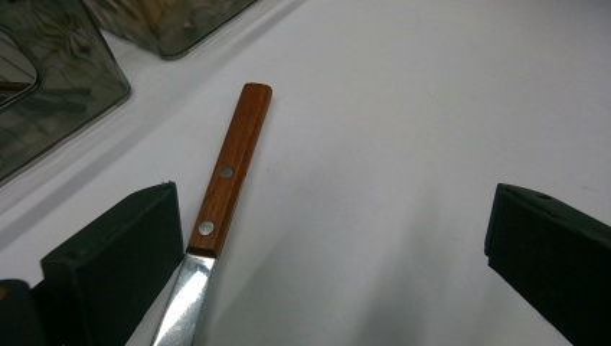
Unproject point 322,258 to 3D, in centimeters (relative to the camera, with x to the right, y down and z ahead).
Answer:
(0.7, 3.5, 12.9)

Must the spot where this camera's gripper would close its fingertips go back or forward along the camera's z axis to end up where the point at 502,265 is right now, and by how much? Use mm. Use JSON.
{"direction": "back", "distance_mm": 34}

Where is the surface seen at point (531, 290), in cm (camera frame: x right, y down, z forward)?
(5.2, 2.7, 7.1)

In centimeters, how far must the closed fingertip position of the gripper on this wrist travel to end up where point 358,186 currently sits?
3.8

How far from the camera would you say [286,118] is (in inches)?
6.80

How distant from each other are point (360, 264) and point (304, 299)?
2.7 cm

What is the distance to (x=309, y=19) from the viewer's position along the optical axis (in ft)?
0.749

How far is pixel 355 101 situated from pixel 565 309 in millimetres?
138

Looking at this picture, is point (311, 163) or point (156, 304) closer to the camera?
point (156, 304)

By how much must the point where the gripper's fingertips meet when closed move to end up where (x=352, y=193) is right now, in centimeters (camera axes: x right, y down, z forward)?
(1.2, 0.2, 3.2)

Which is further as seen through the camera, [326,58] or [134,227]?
[326,58]

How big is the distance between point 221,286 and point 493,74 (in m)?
0.198

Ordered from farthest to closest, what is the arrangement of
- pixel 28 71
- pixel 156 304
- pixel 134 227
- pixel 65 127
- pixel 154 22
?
pixel 154 22 → pixel 65 127 → pixel 28 71 → pixel 156 304 → pixel 134 227

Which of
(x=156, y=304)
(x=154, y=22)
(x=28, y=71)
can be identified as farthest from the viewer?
(x=154, y=22)

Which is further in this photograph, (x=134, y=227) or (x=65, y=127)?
(x=65, y=127)

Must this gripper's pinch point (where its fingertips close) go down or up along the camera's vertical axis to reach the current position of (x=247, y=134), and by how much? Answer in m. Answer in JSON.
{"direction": "up", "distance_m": 0.026}

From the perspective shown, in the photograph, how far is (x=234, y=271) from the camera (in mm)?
126

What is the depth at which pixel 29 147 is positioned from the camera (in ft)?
0.491

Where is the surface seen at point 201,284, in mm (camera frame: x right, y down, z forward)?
(-40, 42, 118)

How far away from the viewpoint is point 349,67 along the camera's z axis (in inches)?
7.79

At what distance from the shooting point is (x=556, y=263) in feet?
0.208

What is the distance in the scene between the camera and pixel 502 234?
0.258ft

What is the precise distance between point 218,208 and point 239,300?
38 mm

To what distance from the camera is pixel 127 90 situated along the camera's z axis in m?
0.179

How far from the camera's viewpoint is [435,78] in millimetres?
192

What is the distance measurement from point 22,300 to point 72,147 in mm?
143

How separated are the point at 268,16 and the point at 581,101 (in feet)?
0.682
